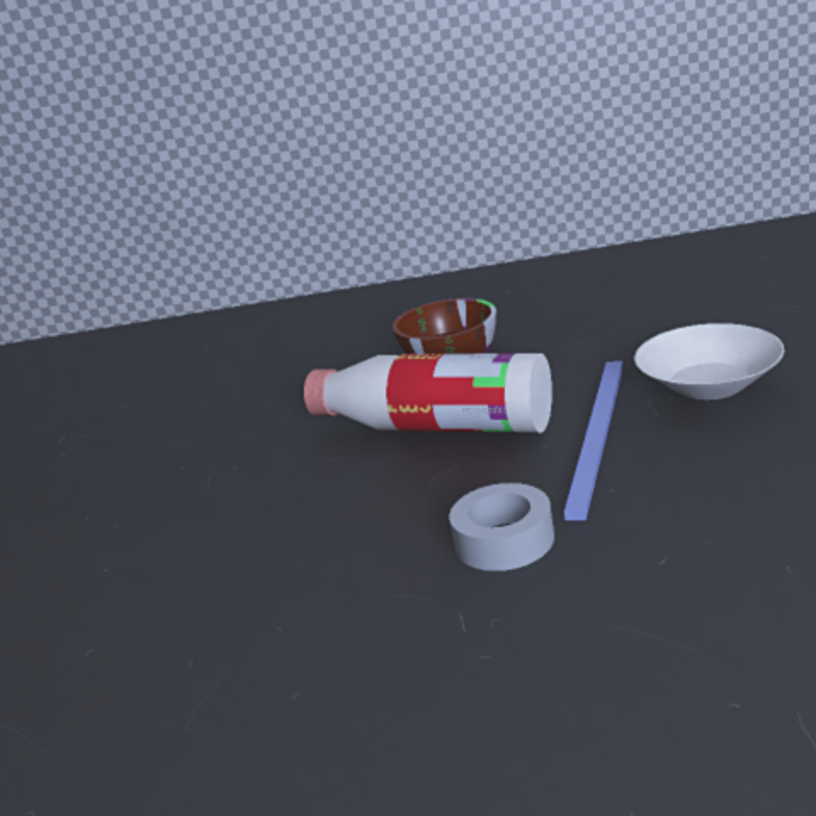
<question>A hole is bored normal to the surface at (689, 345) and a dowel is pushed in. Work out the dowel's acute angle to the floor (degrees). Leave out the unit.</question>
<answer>48</answer>
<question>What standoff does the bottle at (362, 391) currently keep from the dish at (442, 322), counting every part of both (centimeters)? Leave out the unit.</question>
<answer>5.4</answer>
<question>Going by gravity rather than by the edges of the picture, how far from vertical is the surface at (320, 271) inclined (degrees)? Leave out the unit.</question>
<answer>0</answer>
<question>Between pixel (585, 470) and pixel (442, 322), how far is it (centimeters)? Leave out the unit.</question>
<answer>25.8</answer>
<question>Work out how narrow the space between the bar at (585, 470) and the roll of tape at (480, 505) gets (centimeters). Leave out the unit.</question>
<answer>0.9</answer>
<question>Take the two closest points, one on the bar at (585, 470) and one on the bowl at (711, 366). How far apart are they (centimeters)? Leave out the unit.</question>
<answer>2.2</answer>
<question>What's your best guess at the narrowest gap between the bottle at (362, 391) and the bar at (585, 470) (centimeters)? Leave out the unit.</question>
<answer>2.7</answer>
